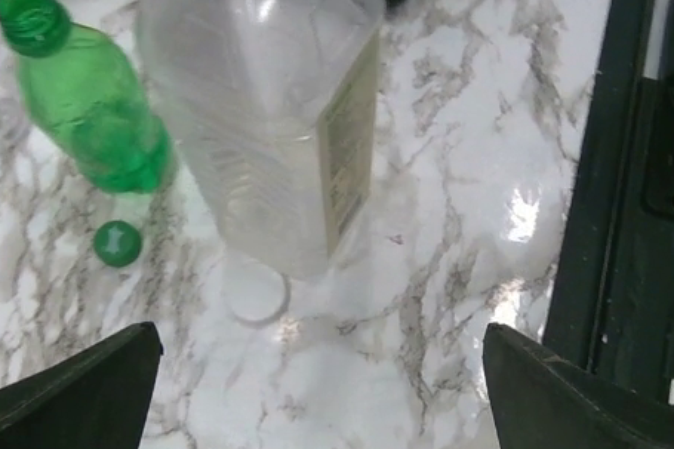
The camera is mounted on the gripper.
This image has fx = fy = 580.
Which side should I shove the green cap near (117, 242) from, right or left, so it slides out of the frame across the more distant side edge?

left

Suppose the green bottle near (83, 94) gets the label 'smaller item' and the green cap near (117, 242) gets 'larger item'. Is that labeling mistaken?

yes

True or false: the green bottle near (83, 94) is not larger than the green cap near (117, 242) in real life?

false

